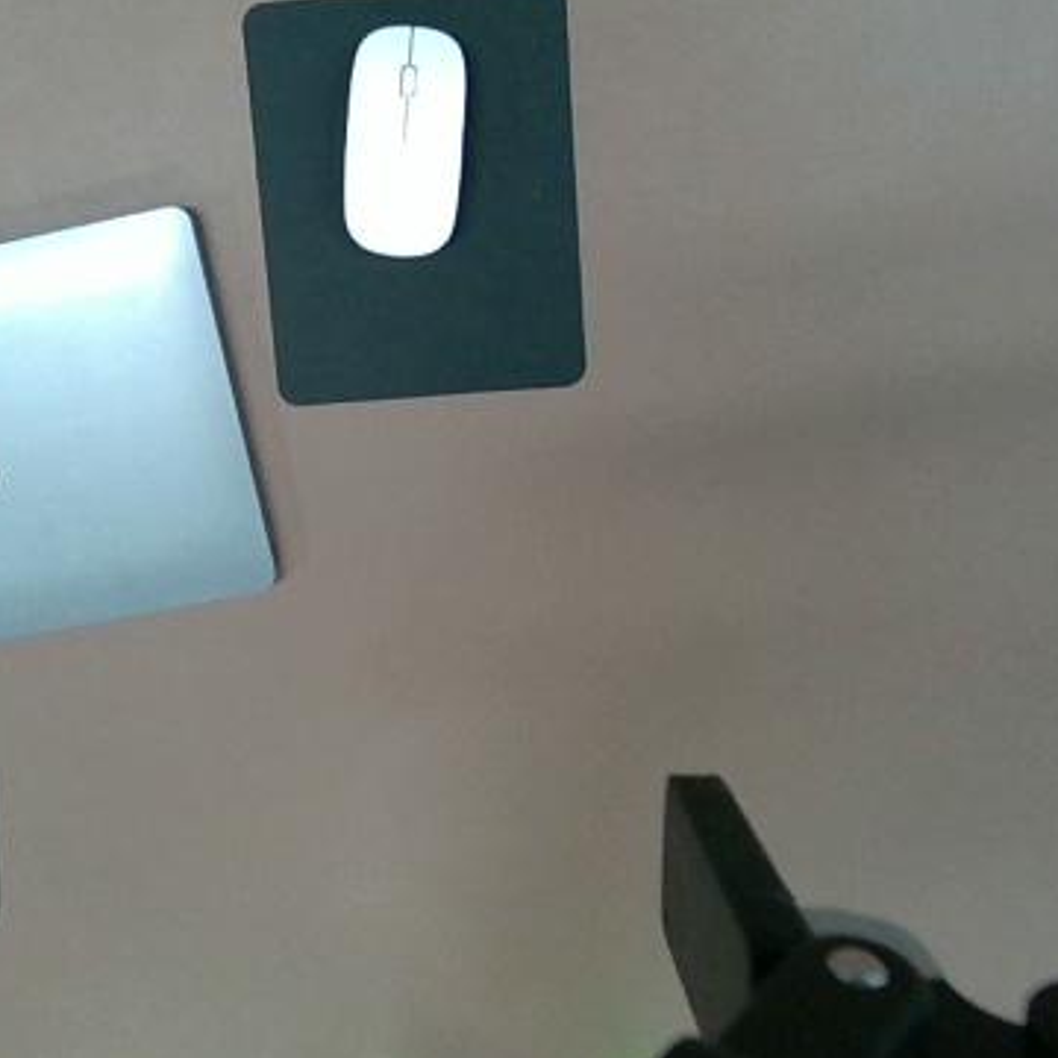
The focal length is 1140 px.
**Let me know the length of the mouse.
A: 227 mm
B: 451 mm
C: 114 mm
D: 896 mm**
C

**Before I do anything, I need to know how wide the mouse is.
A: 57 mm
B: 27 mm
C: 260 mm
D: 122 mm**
A

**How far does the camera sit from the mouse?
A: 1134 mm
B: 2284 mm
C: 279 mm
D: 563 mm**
D

